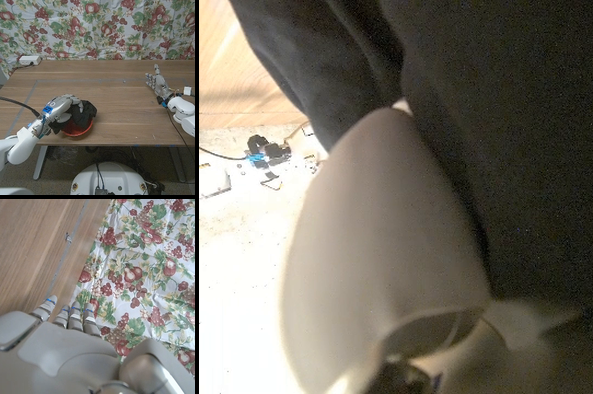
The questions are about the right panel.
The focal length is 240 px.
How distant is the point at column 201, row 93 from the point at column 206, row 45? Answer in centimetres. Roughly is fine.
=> 23 cm
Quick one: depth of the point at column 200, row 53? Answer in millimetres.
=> 340 mm
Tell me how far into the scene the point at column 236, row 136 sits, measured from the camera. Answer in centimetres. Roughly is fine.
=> 90 cm
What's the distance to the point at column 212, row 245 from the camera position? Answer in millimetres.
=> 786 mm
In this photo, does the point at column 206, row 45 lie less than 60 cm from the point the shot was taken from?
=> yes
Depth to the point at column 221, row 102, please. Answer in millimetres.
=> 597 mm
